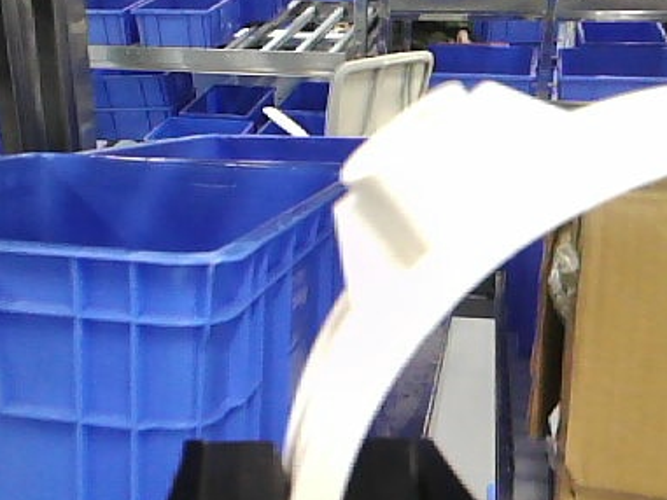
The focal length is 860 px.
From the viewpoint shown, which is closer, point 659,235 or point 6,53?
point 659,235

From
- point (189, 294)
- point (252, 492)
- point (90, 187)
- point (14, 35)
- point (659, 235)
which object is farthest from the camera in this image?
point (14, 35)

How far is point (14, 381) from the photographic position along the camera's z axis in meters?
0.386

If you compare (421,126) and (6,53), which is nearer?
(421,126)

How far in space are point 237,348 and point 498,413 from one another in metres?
0.341

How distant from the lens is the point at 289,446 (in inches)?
4.22

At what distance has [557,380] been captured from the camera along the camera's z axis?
0.482 metres

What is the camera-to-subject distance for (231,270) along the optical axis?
0.381m

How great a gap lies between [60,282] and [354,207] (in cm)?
27.7

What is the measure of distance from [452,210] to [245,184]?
2.213 ft

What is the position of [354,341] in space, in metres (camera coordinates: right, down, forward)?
(0.003, 0.011, 0.104)

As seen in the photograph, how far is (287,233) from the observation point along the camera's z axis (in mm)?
468

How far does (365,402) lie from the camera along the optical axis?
0.102 meters

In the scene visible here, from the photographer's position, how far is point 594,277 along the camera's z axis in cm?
43.9

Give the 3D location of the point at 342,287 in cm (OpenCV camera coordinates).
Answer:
(0.7, 2.9, 65.1)

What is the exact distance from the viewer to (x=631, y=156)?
101mm

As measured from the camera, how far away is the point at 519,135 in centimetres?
10.7

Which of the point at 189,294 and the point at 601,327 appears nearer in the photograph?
the point at 189,294

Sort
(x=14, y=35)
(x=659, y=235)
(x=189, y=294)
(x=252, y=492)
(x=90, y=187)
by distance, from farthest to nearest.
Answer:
(x=14, y=35)
(x=90, y=187)
(x=659, y=235)
(x=189, y=294)
(x=252, y=492)

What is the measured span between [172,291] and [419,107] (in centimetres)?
25.6

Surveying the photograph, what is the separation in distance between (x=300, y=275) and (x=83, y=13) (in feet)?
2.233

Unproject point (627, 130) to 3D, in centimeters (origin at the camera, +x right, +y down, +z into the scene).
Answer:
(3.4, -1.4, 10.2)

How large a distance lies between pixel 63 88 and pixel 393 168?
101.8 cm
